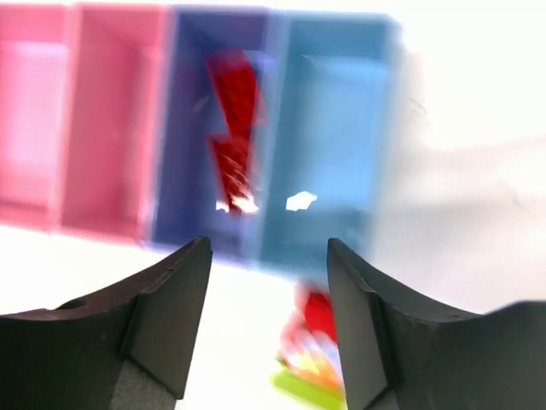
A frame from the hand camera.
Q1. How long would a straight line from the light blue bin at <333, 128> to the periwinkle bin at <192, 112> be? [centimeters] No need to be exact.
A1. Estimated: 12 cm.

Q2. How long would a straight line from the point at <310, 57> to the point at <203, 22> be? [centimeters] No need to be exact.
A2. Estimated: 9 cm.

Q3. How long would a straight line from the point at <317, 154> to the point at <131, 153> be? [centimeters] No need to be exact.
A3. Estimated: 17 cm.

